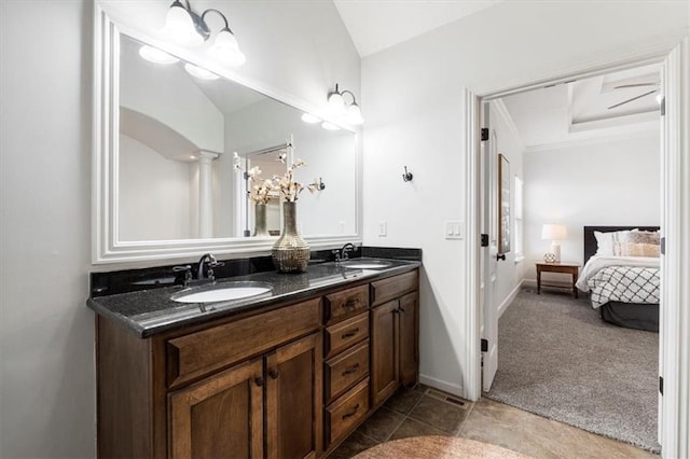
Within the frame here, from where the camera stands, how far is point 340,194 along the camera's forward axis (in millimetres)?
2396

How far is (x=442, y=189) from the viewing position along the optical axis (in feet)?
7.06

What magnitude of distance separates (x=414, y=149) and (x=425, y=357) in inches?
60.4

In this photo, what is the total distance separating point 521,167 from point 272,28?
4.97 m

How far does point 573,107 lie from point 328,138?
3.96 metres

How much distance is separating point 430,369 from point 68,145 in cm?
238

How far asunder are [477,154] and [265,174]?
4.46ft

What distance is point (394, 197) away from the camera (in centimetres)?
240

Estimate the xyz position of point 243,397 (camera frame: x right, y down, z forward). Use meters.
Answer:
(-0.36, 0.60, 1.10)

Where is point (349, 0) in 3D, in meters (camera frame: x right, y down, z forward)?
(0.04, -1.68, 2.26)

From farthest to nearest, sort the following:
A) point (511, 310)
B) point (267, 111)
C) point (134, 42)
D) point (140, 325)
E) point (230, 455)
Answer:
1. point (511, 310)
2. point (267, 111)
3. point (134, 42)
4. point (230, 455)
5. point (140, 325)

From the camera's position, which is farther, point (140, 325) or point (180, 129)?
point (180, 129)

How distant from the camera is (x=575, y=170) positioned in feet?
17.1

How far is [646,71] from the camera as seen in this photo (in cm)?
325

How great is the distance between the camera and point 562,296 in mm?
4801

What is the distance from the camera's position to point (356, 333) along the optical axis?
1629mm

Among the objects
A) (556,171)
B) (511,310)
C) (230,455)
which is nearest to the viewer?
(230,455)

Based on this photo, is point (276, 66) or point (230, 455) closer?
point (230, 455)

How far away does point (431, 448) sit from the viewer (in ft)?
5.04

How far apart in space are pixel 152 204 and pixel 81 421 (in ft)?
2.88

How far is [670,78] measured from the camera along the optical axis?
1491mm

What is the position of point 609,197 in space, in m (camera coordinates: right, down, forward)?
(4.28, -0.51, 4.98)

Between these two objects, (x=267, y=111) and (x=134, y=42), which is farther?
(x=267, y=111)
